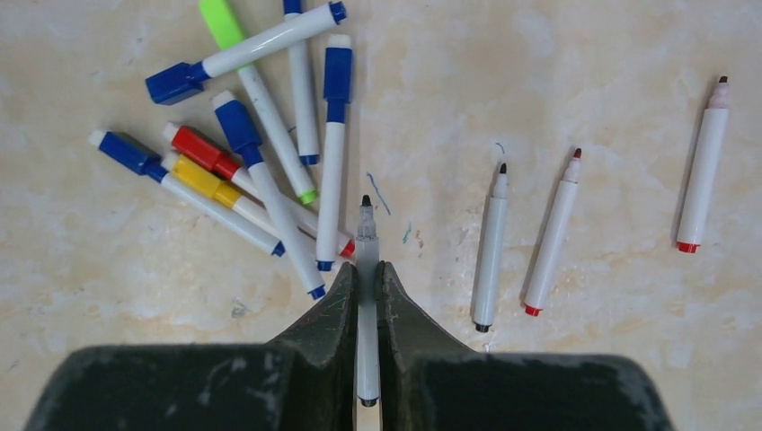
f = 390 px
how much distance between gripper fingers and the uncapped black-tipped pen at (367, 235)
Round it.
2 cm
